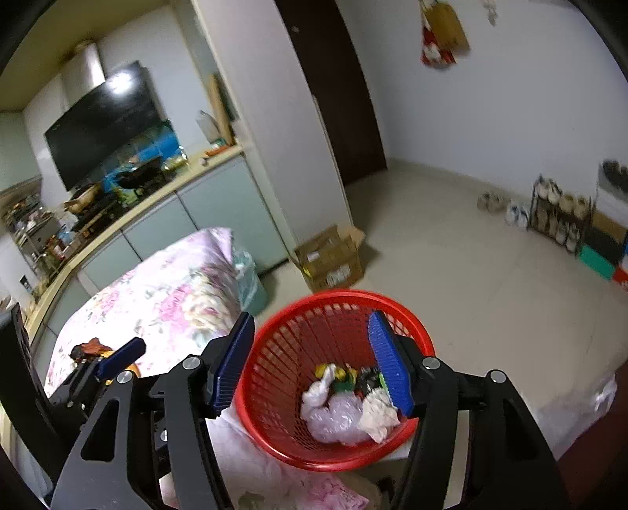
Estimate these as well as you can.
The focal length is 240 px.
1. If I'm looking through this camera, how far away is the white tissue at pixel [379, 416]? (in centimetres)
roughly 23.1 cm
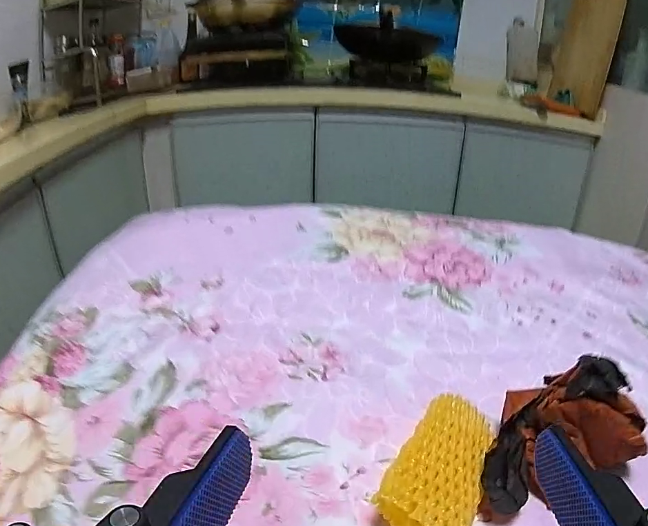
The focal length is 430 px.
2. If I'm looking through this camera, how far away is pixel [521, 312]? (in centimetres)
roughly 30.5 cm
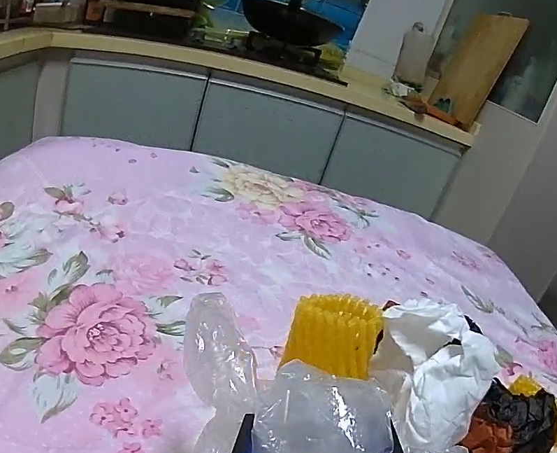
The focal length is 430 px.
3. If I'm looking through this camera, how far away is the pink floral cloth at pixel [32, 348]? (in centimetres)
roughly 21.0 cm
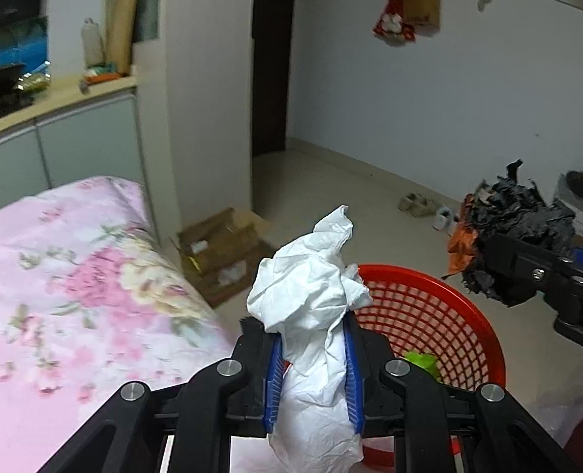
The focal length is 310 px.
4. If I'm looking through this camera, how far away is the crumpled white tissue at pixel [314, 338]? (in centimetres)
roughly 9.4 cm
